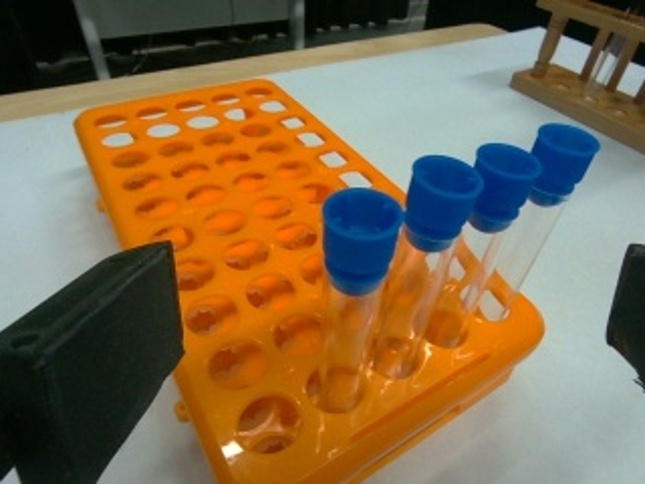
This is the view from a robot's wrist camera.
Prompt: Planning a pinch grasp on the blue cap at [363, 214]: how wide is it?
A. 2.5 cm B. 1.4 cm
Response: B

Prompt: between the test tube at [420, 289] and the blue cap at [363, 214] which is further from camera
A. the test tube B. the blue cap
Response: A

Prompt: How far is the blue cap at [363, 214] away from the test tube at [420, 289]?
A. 6.8 cm B. 3.5 cm
Response: B

Prompt: How long is the blue cap at [363, 214] please?
A. 2.2 cm B. 4.7 cm
Response: A

